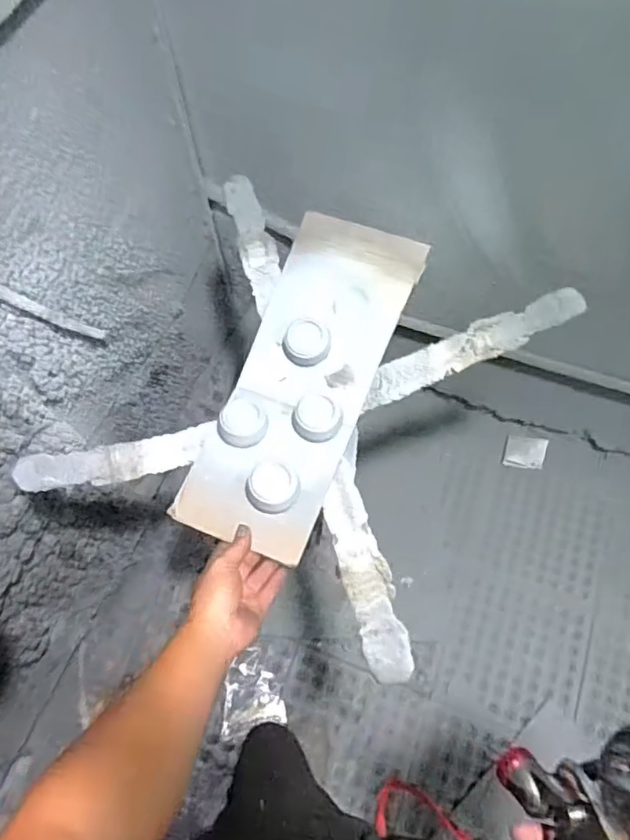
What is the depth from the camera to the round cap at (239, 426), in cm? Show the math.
Opposite edges: (216, 423), (268, 423)
Real span across the line of sight ≈ 6.6 cm
Span in pixels = 268 - 216 = 52 px
Focal length ≈ 570 px
Depth = focal length · real span / span in pixels = 570 · 6.6 / 52 = 72.3 cm
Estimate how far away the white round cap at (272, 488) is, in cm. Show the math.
Opposite edges: (245, 487), (300, 487)
Real span across the line of sight ≈ 6.7 cm
Span in pixels = 300 - 245 = 55 px
Depth = focal length · real span / span in pixels = 570 · 6.7 / 55 = 69.4 cm
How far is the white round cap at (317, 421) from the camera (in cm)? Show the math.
Opposite edges: (291, 418), (342, 418)
Real span across the line of sight ≈ 6.5 cm
Span in pixels = 342 - 291 = 51 px
Depth = focal length · real span / span in pixels = 570 · 6.5 / 51 = 72.6 cm
